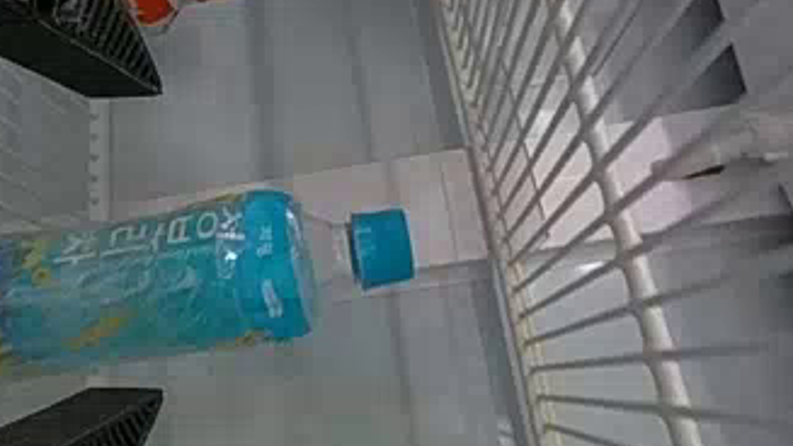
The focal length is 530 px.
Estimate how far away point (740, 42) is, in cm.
37.0
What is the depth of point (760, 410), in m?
0.337
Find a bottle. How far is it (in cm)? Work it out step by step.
Location: (197, 279)
Endpoints: (148, 218), (167, 355)
Size in the image = sqrt((167 - 148)^2 + (355 - 218)^2) = 138 px
Real size ≈ 5.5 cm
Distance from the camera = focal length * real size / size in the image = 530 * 5.5 / 138 = 21.1 cm
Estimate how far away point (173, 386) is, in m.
0.364
